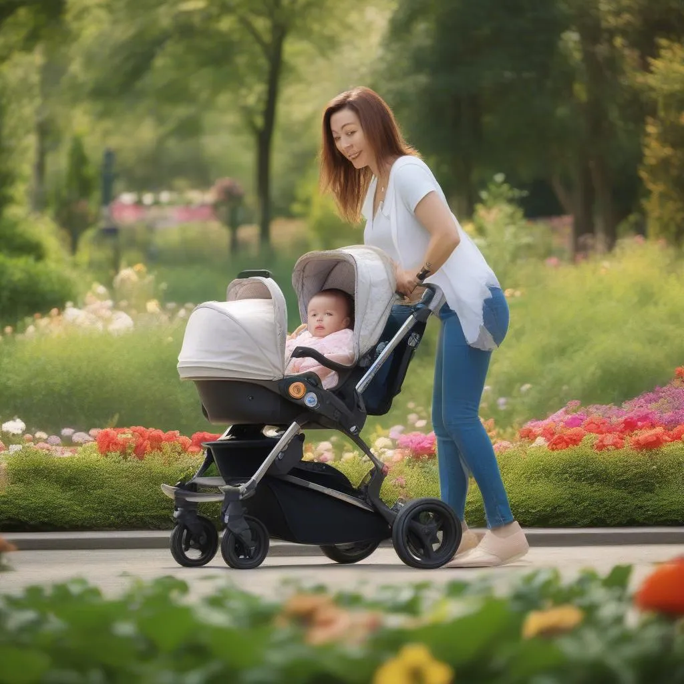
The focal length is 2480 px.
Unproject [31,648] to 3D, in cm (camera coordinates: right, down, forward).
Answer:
(-69, 68, 552)

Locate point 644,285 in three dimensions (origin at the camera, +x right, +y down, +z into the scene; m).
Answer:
(3.15, -0.59, 25.81)

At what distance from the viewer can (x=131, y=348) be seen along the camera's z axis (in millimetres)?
21991

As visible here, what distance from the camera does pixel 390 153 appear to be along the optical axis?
11590 mm

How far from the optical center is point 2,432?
781 inches

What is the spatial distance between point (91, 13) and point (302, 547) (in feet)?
140

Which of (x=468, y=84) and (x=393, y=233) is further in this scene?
(x=468, y=84)

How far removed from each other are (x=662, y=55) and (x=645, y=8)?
188 inches

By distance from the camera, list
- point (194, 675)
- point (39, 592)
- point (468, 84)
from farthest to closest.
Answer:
point (468, 84) → point (39, 592) → point (194, 675)

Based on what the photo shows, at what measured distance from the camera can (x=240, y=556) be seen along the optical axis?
11.1 m

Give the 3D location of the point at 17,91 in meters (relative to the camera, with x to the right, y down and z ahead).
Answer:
(-6.07, -4.67, 46.31)

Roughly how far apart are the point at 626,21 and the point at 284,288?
7763 millimetres

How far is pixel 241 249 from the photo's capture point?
78.2 metres

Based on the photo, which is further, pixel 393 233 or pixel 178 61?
pixel 178 61

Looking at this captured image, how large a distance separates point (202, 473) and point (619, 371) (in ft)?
34.2

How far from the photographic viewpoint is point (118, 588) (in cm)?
1032

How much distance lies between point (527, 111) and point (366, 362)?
3510 cm

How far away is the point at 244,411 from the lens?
1083cm

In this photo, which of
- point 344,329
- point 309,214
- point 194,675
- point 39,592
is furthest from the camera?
point 309,214

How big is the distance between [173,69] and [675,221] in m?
29.0

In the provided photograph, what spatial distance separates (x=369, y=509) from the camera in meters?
11.3

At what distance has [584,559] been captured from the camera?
40.6 feet
